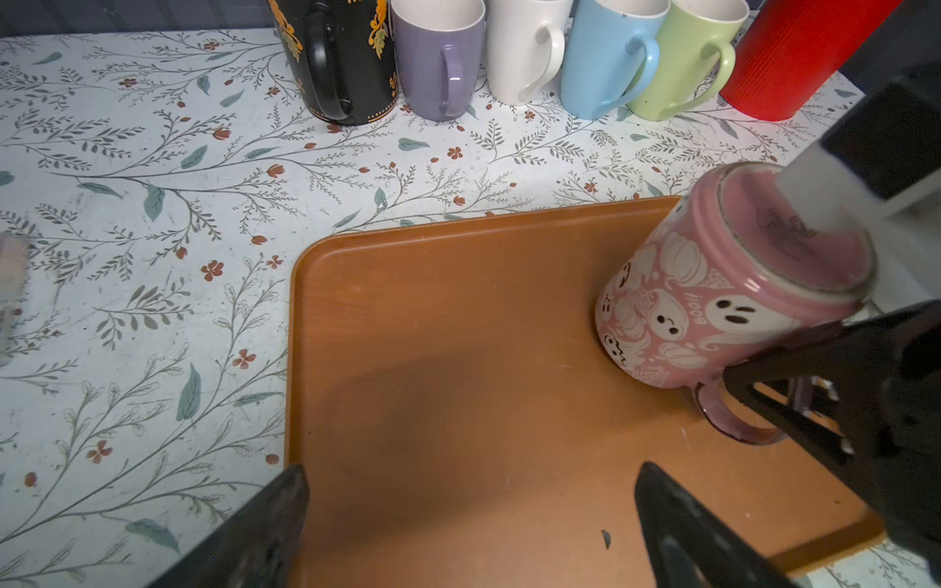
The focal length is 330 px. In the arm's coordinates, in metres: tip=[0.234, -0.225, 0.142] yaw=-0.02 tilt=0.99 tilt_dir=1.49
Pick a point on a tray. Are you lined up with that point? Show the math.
Tray: at (407, 407)
Going straight down, the gripper lands at: (450, 492)
Offset right in the image ≈ -0.030 m
Offset up in the image ≈ 0.047 m
Image right, in the arm's axes = (cos(yaw), sin(yaw)) = (cos(-0.02), sin(-0.02)) = (1.000, -0.020)
Image up, in the arm's axes = (-sin(yaw), cos(yaw)) = (0.020, 1.000)
Move = offset right · image right + offset up · image up = -0.030 · (1.000, -0.020) + 0.047 · (0.020, 1.000) = (-0.029, 0.048) m
Goal = tip + move = (0.234, -0.225) + (-0.029, 0.048) = (0.205, -0.177) m
Distance to move = √((-0.029)² + 0.048²) = 0.056 m
Lined up (within 0.02 m)? 0.056 ≥ 0.02, so no
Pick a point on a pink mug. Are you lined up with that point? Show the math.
Pink mug: at (713, 305)
Going straight down, the gripper lands at: (450, 492)
Offset right in the image ≈ 0.120 m
Offset up in the image ≈ 0.070 m
Image right, in the arm's axes = (cos(yaw), sin(yaw)) = (cos(-0.02), sin(-0.02)) = (1.000, -0.020)
Image up, in the arm's axes = (-sin(yaw), cos(yaw)) = (0.020, 1.000)
Move = offset right · image right + offset up · image up = 0.120 · (1.000, -0.020) + 0.070 · (0.020, 1.000) = (0.121, 0.068) m
Goal = tip + move = (0.234, -0.225) + (0.121, 0.068) = (0.355, -0.157) m
Distance to move = √(0.121² + 0.068²) = 0.139 m
Lined up (within 0.02 m)? 0.139 ≥ 0.02, so no
